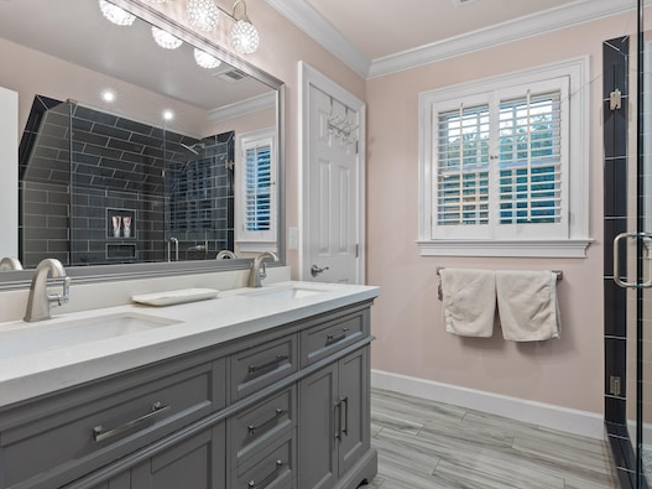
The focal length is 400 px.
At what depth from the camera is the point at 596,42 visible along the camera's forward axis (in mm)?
2300

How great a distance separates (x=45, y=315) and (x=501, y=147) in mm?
2514

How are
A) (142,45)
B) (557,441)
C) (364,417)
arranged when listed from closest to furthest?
1. (142,45)
2. (364,417)
3. (557,441)

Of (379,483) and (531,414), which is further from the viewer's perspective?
(531,414)

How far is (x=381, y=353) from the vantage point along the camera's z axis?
3.02m

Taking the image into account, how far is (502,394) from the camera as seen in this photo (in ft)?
8.37

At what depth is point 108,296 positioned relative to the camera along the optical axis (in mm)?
1368

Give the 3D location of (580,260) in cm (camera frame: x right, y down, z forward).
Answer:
(150, 9, 233)

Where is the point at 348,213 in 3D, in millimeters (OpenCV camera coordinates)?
(160, -222, 2852)

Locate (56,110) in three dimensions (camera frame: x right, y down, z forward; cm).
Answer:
(-87, -43, 127)

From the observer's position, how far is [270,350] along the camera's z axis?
4.03ft

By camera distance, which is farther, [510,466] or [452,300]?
[452,300]

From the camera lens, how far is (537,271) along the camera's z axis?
2.42m

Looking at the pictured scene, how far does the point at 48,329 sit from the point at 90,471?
49 centimetres

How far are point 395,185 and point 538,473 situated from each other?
1.93 meters

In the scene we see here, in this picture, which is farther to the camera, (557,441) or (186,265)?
(557,441)

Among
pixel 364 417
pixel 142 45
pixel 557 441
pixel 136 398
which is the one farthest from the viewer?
pixel 557 441

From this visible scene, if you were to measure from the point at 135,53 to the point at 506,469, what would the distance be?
8.14 ft

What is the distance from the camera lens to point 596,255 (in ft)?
7.52

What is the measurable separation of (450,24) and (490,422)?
249cm

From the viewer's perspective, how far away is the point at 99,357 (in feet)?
2.48

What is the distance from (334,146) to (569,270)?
1642 mm

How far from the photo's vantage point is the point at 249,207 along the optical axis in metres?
2.01
